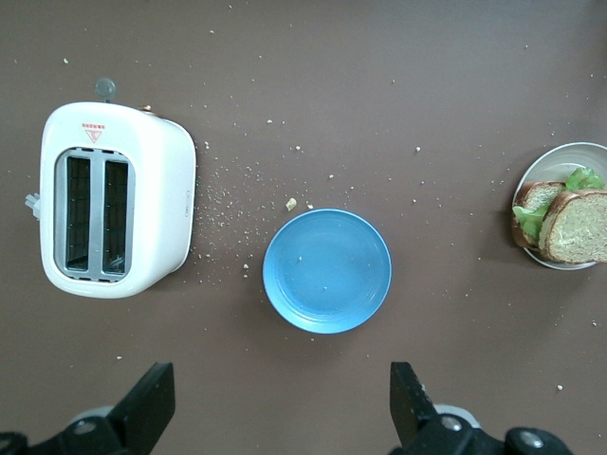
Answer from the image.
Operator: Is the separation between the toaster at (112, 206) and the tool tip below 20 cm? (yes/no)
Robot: no
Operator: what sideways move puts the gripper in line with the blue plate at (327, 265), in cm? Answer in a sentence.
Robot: In the left-right direction, the blue plate at (327, 265) is displaced from the claw by 4.3 cm to the right.
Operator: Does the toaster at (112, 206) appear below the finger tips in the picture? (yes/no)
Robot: No.
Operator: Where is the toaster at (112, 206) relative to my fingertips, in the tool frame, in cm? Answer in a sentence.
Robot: The hand-frame displacement from the fingertips to the toaster at (112, 206) is 21.2 cm to the left, 6.9 cm up and 26.0 cm forward.
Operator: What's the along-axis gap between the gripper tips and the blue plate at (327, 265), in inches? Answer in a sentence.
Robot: The blue plate at (327, 265) lies ahead of the gripper tips, along the gripper axis, by 16.3 in.
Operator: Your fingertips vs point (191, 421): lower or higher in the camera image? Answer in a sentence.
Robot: The fingertips are higher in the camera image.
